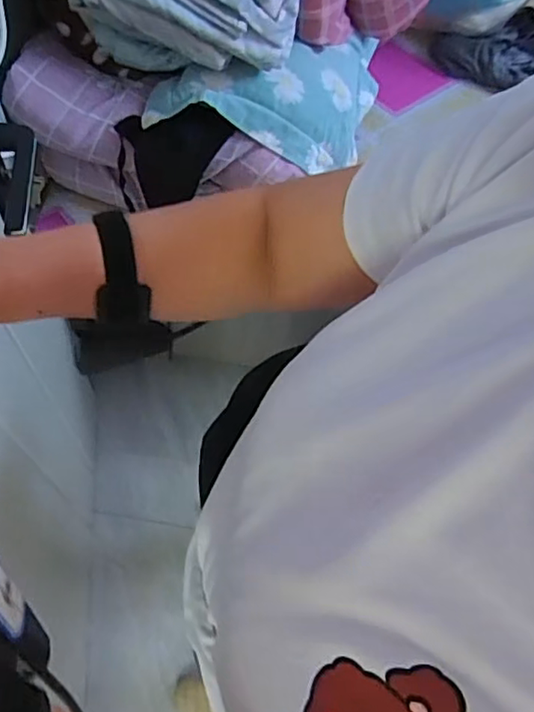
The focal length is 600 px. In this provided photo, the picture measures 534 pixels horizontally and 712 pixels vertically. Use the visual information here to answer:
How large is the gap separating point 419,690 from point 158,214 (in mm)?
292

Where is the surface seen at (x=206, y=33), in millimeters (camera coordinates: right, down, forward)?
(-78, -400, 697)

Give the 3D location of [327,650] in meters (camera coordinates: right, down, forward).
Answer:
(0.018, 0.104, 0.238)

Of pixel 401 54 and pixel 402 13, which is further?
pixel 401 54

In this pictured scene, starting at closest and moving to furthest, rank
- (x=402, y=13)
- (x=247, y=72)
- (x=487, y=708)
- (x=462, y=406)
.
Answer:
(x=487, y=708) → (x=462, y=406) → (x=247, y=72) → (x=402, y=13)

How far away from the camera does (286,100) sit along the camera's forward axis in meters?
0.789

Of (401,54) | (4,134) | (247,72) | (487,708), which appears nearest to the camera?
(487,708)

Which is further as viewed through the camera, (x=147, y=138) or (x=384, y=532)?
(x=147, y=138)

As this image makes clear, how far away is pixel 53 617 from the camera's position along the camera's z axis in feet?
3.918

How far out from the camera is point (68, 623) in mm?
1207

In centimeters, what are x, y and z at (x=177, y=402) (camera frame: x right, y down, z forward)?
(-22.0, 10.0, 139.8)

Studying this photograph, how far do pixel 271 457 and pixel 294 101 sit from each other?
0.622 m

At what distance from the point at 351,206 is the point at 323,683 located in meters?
0.220

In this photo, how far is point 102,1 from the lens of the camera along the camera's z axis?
66.3 cm

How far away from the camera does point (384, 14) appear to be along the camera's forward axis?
34.85 inches

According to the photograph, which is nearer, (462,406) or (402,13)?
(462,406)

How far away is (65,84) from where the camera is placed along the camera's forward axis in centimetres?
74.7

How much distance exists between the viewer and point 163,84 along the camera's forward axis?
805 millimetres

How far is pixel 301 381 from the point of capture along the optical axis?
322mm

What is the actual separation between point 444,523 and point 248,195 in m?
0.250

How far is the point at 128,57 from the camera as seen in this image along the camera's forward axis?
31.64 inches

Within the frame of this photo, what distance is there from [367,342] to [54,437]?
44.70 inches

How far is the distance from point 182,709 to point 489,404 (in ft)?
3.983
